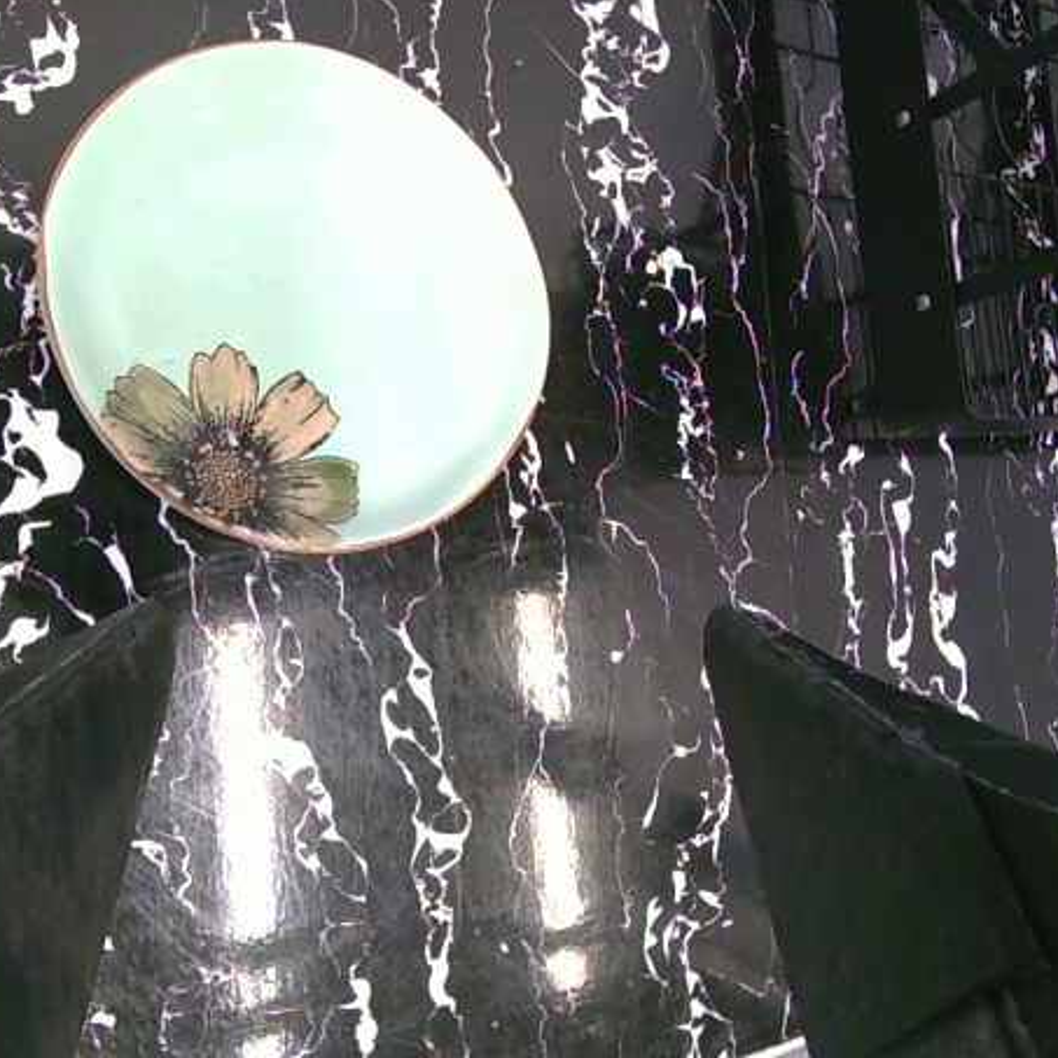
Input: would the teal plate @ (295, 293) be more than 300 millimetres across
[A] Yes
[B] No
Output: [B] No
